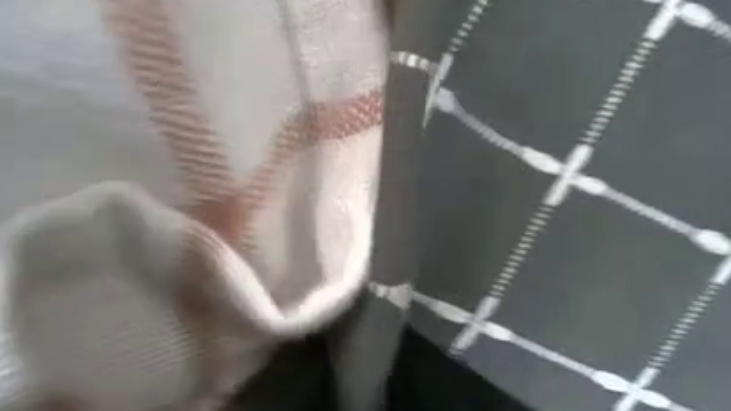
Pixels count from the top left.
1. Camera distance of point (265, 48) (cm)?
Roughly 9.1 cm.
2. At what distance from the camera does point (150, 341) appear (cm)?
Roughly 9.2 cm.
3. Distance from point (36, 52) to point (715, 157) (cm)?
Roughly 11.6 cm.
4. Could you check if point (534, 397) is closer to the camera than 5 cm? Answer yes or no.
No.
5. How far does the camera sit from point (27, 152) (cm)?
Roughly 8.6 cm.
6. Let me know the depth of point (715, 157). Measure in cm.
Roughly 10.9 cm.
